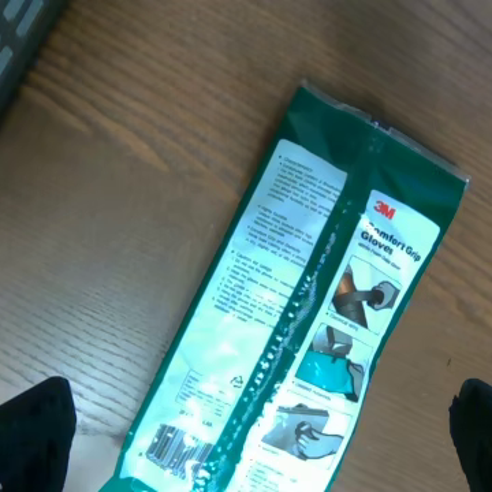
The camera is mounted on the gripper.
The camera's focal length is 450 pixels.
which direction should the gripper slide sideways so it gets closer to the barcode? Left.
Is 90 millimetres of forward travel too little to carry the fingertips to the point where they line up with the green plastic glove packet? Yep.
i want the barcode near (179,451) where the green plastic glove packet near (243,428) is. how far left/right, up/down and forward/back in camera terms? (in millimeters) Right by 41 millimetres / up by 15 millimetres / forward by 0 millimetres.
